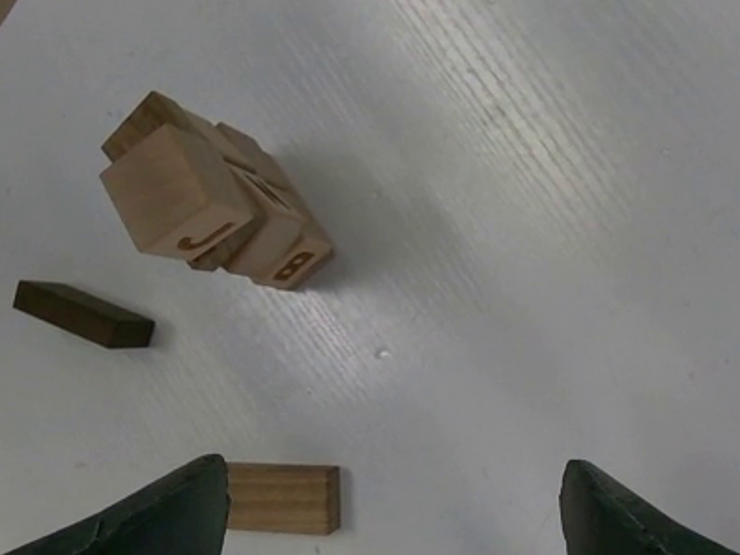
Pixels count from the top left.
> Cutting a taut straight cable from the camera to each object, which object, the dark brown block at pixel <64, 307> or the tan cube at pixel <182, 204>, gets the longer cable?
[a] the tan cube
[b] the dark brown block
[b]
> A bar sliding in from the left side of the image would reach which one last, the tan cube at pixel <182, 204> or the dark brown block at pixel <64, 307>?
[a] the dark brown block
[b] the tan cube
[b]
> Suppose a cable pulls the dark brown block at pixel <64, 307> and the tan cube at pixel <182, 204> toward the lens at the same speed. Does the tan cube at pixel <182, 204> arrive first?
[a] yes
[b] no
[a]
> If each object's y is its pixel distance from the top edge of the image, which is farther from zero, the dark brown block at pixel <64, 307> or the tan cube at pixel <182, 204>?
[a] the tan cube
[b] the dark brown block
[b]
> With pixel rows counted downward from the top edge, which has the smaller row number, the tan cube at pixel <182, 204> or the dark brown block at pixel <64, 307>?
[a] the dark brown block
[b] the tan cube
[b]
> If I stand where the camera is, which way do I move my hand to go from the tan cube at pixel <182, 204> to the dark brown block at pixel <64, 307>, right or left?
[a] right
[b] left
[b]
